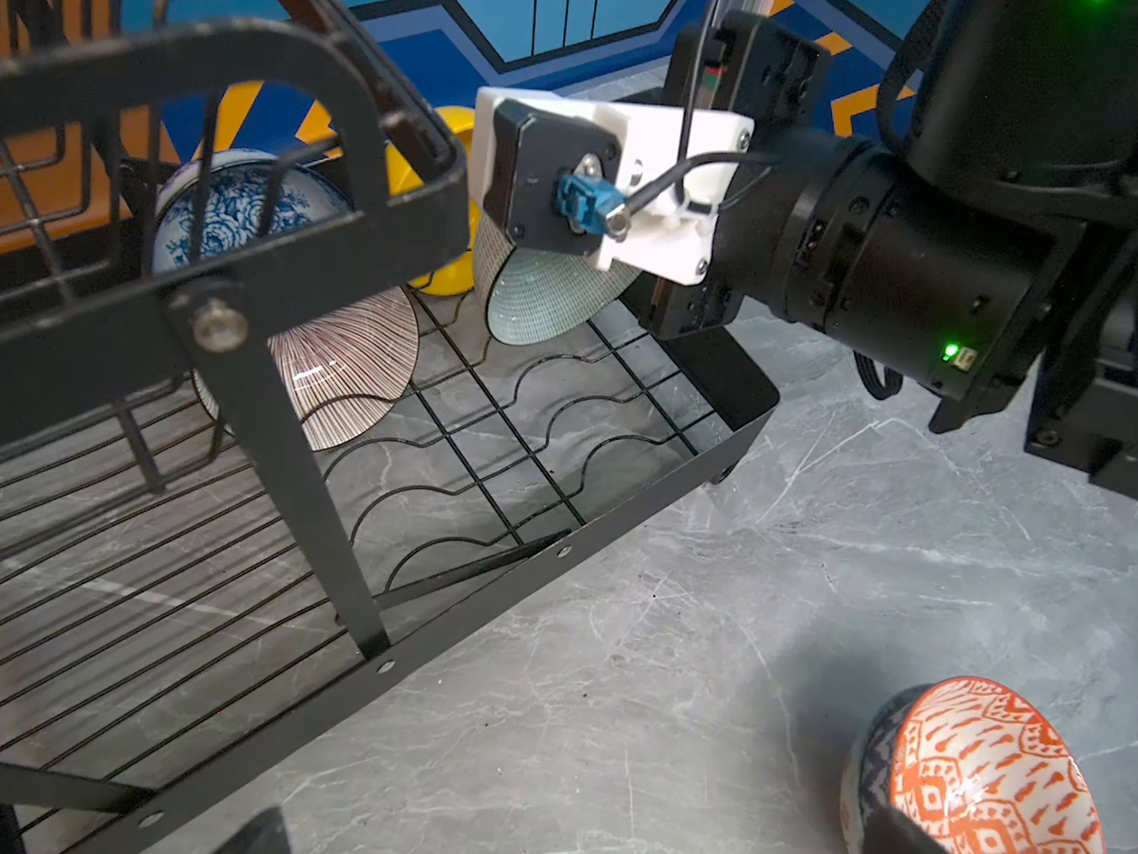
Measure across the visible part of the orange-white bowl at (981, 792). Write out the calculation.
Physical size: about 11.9 cm
Opposite edges: (854, 745), (1105, 853)
Size in the image = sqrt((1105 - 854)^2 + (853 - 745)^2) = 273 px
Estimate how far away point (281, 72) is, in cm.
8.0
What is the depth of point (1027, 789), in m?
0.290
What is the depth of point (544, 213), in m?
0.168
